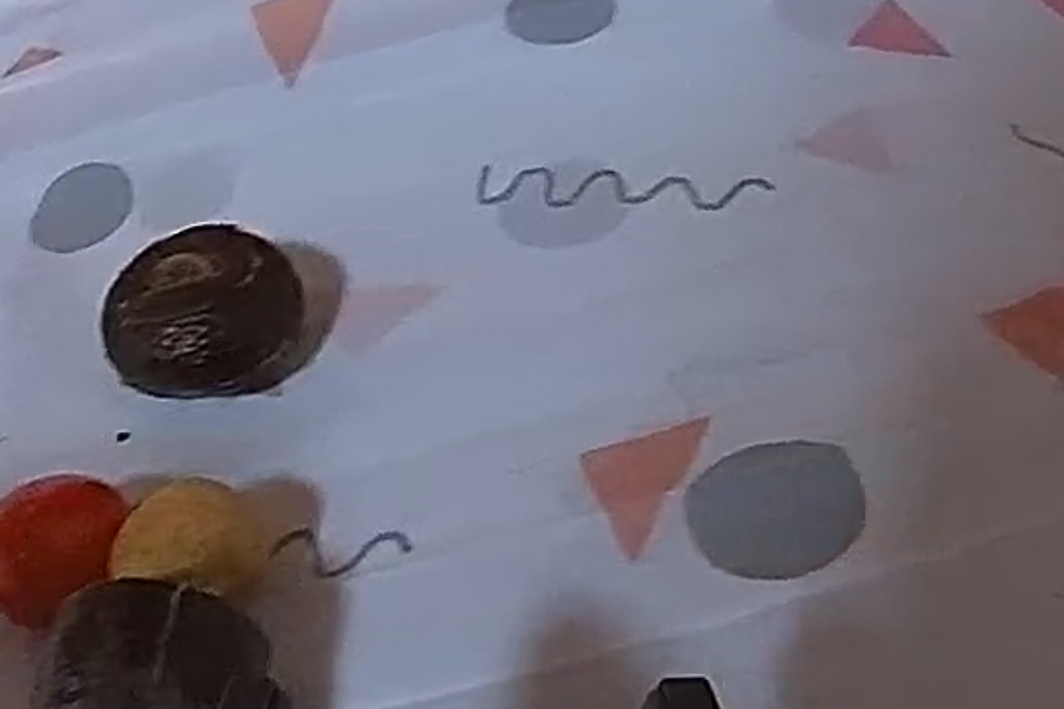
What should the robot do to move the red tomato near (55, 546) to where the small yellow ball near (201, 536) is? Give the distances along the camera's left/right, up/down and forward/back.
right 0.027 meters, up 0.003 meters, back 0.002 meters
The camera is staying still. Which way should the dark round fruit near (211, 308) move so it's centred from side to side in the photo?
right
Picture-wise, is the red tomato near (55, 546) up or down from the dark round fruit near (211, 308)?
down
